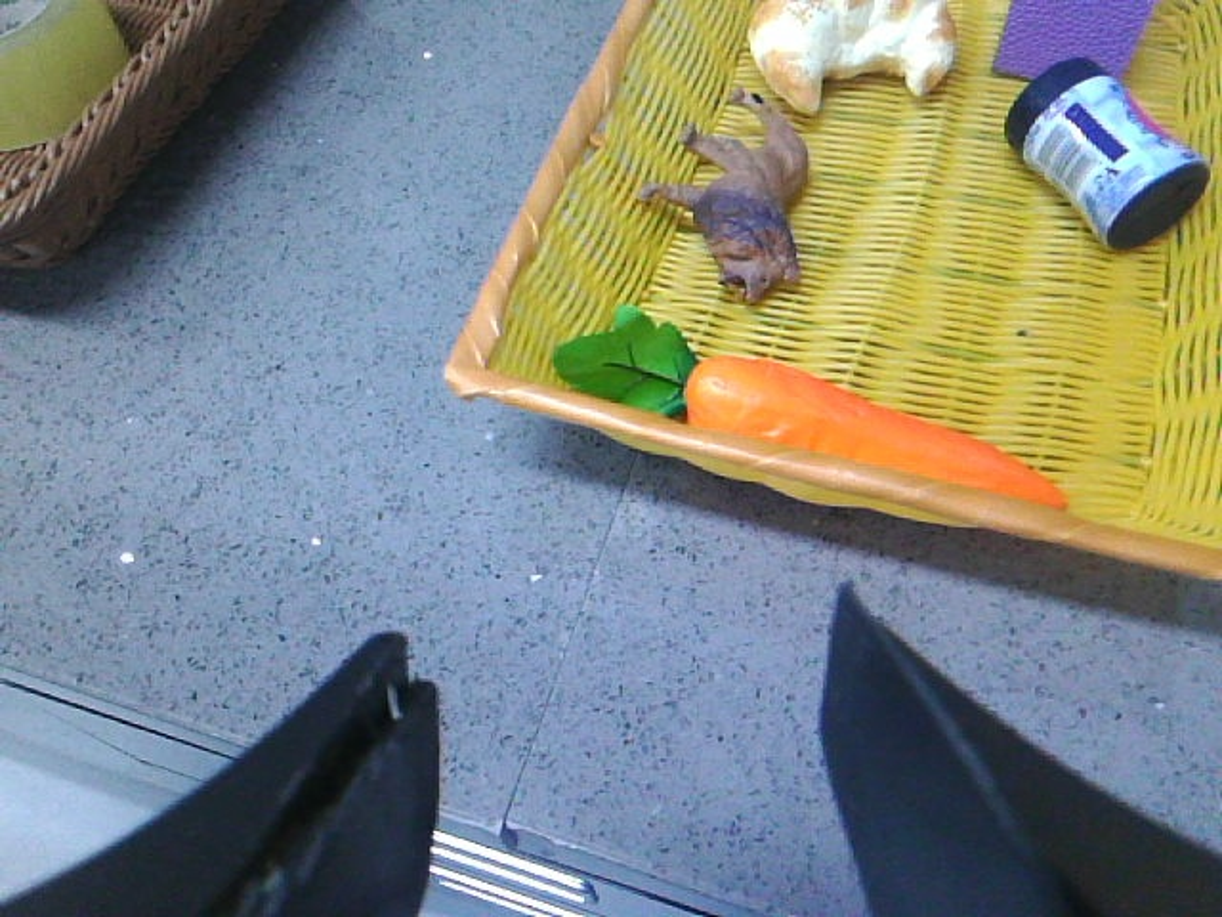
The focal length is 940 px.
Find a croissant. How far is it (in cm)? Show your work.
Location: (804, 39)
Opposite edges: (753, 56), (953, 56)
Apparent span = 953 - 753 = 200 px
Actual span ≈ 9.5 cm
Distance = focal length * actual span / apparent span = 940 * 9.5 / 200 = 44.6 cm
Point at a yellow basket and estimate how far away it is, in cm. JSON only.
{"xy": [957, 297], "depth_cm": 40.6}
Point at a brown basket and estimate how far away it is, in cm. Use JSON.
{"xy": [62, 182], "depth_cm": 39.6}
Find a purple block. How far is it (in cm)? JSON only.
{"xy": [1045, 33], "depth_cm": 45.0}
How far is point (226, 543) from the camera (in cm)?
36.9
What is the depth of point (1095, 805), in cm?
7.3
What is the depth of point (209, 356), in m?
0.419
